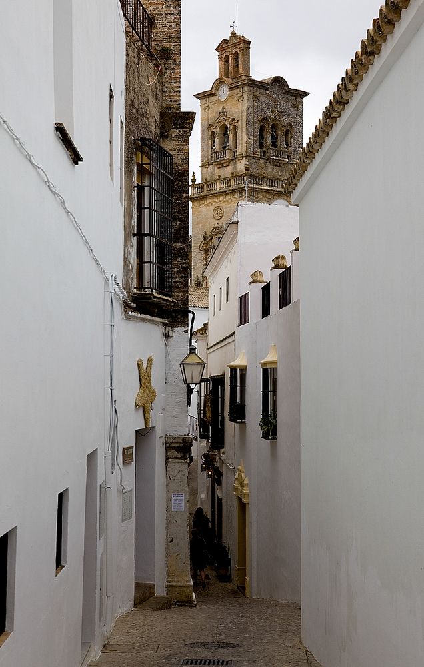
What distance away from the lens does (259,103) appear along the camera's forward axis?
51.3 m

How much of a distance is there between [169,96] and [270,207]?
6.79 meters

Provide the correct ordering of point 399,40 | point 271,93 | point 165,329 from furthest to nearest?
point 271,93
point 165,329
point 399,40

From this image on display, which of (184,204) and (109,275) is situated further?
(184,204)

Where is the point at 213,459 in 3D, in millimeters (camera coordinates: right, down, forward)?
(49, 3725, 24672)

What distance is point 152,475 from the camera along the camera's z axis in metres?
12.8

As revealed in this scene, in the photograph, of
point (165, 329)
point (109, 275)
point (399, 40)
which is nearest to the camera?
point (399, 40)

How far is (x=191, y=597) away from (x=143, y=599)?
1.16 metres

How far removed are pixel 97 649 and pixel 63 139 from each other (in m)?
4.95

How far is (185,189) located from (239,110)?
1532 inches

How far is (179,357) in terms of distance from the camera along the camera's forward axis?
547 inches

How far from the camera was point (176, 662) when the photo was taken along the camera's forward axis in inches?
313

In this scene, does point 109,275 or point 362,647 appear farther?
point 109,275

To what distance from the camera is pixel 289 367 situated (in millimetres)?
12523

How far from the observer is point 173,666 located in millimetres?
7730

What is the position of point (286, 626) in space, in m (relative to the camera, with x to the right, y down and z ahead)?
(0.94, 3.72, 10.57)

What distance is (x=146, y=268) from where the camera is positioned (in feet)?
42.1

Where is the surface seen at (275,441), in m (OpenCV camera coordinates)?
(1.05, 1.80, 13.93)

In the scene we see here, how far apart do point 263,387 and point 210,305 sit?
1426cm

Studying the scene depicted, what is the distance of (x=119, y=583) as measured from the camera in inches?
408

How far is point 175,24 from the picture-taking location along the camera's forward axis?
14.6 metres

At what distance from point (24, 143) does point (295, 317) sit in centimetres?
785

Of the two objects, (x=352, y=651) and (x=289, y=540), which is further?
(x=289, y=540)
